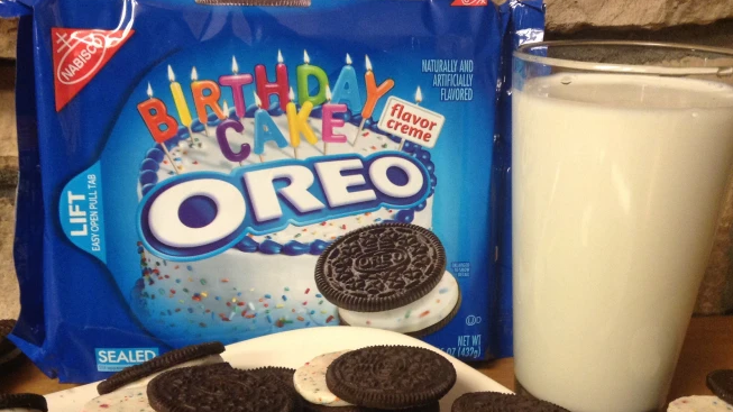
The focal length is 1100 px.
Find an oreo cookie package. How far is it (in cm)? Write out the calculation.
Pixel: (252, 170)
Edge pixels: (23, 188), (498, 152)
Size in the image = √((498 - 23)² + (188 - 152)²) = 476 px
Real size ≈ 18.9 cm
Depth = focal length · real size / size in the image = 1100 · 18.9 / 476 = 43.7 cm
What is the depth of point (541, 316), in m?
0.407
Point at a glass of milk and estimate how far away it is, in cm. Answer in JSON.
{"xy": [616, 212], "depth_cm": 37.2}
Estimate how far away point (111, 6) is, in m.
0.411
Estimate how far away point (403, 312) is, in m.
0.451
